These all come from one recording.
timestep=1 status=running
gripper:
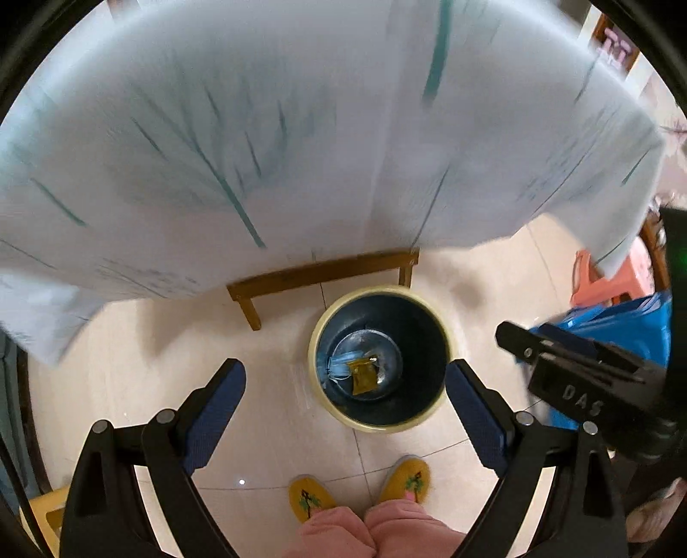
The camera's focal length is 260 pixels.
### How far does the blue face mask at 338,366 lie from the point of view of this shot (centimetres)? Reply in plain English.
About 59.9 centimeters from the camera.

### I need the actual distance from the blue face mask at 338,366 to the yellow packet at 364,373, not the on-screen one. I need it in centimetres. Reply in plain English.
Roughly 6.2 centimeters.

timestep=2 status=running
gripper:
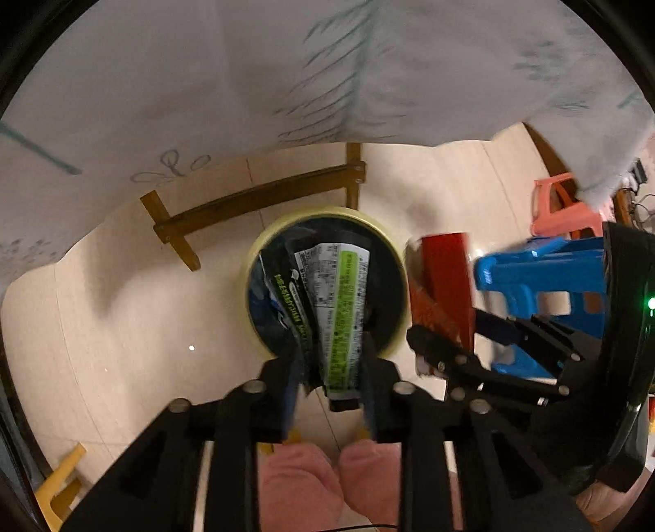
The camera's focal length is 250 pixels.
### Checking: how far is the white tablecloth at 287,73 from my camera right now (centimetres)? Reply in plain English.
It's about 5.7 centimeters away.

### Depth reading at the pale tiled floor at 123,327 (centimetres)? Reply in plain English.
I'd estimate 49.3 centimeters.

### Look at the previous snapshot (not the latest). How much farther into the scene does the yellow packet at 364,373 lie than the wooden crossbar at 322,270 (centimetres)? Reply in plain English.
By about 8.0 centimeters.

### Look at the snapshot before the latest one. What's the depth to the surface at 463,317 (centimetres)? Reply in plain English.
It's roughly 66.0 centimeters from the lens.

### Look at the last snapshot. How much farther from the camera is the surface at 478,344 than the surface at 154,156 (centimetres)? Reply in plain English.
by 53.8 centimeters

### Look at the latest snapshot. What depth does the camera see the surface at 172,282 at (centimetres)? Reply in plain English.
About 52.4 centimeters from the camera.

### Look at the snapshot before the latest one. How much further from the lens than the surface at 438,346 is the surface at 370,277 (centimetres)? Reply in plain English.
It's 25.4 centimeters deeper.

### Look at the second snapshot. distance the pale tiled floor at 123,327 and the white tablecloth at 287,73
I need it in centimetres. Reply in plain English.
It's about 70.7 centimeters.

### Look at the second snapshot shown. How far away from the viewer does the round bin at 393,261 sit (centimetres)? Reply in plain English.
Around 34.8 centimeters.

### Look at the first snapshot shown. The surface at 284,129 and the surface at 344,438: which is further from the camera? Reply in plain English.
That's the surface at 344,438.

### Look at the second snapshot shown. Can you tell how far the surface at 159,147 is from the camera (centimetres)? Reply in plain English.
I'd say 6.6 centimeters.

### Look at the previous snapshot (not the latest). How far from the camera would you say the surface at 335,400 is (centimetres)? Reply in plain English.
48.6 centimeters.

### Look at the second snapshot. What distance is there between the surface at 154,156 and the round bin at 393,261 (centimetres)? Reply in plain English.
Just about 32.1 centimeters.

